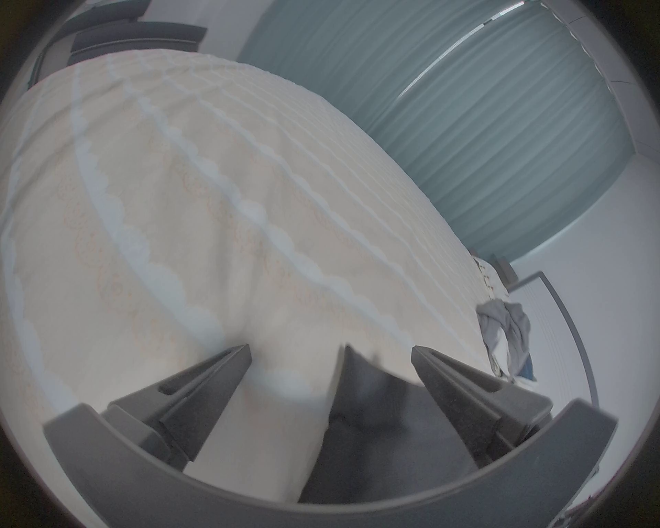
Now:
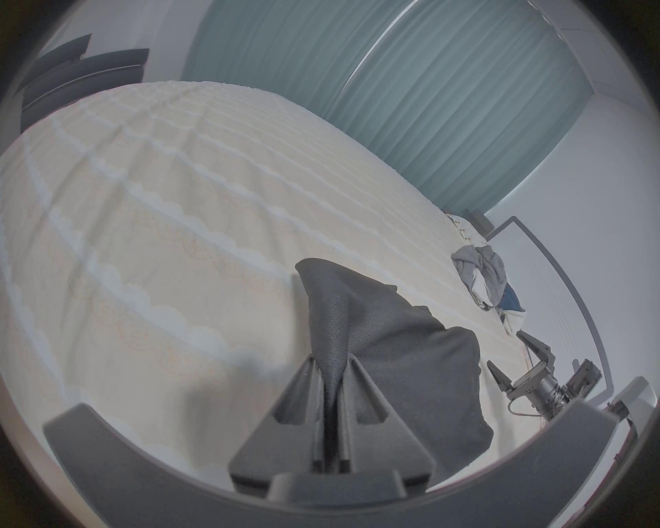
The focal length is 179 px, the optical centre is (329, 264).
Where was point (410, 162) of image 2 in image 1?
[446, 194]
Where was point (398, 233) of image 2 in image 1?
[427, 275]
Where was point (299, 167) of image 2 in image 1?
[316, 162]
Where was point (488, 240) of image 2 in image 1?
[510, 292]
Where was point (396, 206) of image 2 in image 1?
[427, 237]
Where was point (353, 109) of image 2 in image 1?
[397, 127]
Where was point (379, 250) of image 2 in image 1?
[400, 298]
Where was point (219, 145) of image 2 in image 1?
[218, 114]
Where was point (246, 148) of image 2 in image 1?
[252, 125]
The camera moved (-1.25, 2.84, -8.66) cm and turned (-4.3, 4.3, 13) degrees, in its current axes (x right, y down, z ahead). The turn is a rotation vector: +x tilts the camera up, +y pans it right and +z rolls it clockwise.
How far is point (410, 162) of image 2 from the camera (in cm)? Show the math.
Match in image 1: (446, 194)
Lens distortion: too large to triangulate
Estimated depth ≈ 129.9 cm
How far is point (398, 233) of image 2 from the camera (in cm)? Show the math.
Match in image 1: (427, 275)
Lens distortion: too large to triangulate
Estimated depth ≈ 36.4 cm
